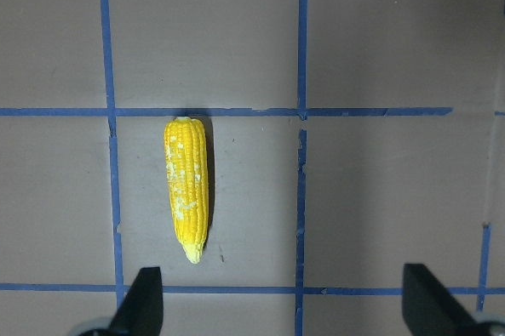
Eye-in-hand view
Give the along-axis distance from the fingertip plane to the corn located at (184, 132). I need it in mm. A rough figure will do. Digits only.
=> 290
Is the robot's tool lined up with the corn, allowing 40 mm of error? (Y/N)
=> N
